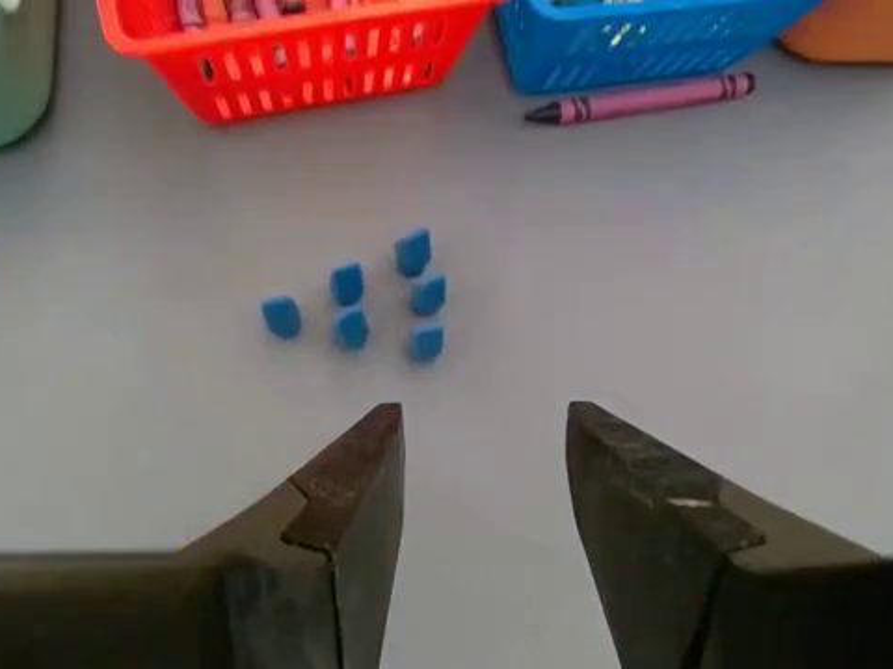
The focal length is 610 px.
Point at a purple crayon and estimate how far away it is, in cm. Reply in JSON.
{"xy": [640, 97], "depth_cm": 22.3}
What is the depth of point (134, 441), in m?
0.18
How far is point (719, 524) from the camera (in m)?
0.06
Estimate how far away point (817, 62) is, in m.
0.24
